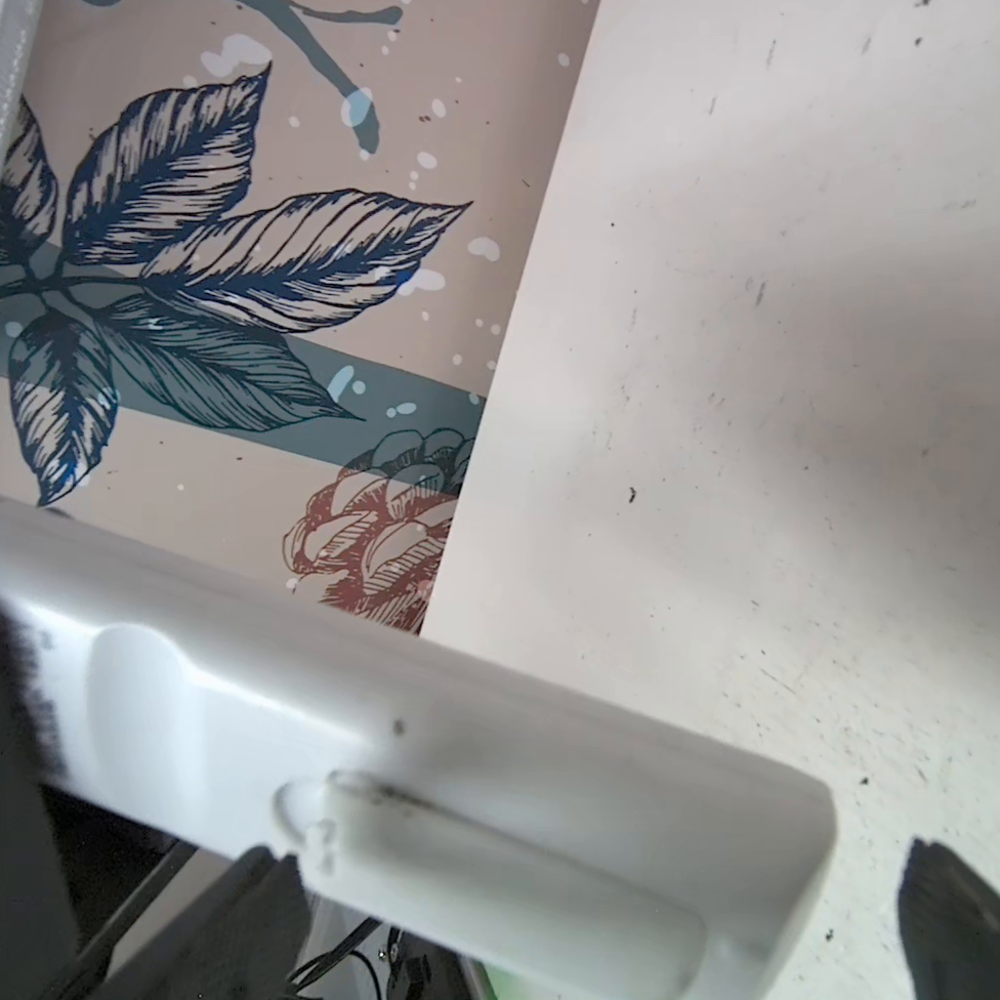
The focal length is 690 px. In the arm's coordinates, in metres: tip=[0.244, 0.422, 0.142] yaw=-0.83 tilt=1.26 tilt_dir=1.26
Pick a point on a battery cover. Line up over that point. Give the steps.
Battery cover: at (522, 869)
Where the gripper would land: (637, 878)
Error right in the image ≈ -0.011 m
Error up in the image ≈ 0.001 m
Image right, in the arm's axes = (cos(yaw), sin(yaw)) = (cos(-0.83), sin(-0.83)) = (0.675, -0.738)
Image up, in the arm's axes = (-sin(yaw), cos(yaw)) = (0.738, 0.675)
Move = error right × image right + error up × image up = -0.011 × (0.675, -0.738) + 0.001 × (0.738, 0.675) = (-0.007, 0.009) m
Goal = tip + move = (0.244, 0.422) + (-0.007, 0.009) = (0.237, 0.431) m
Length of the move = √((-0.007)² + 0.009²) = 0.011 m
Lined up to begin with (within 0.02 m)? 0.011 < 0.02, so yes
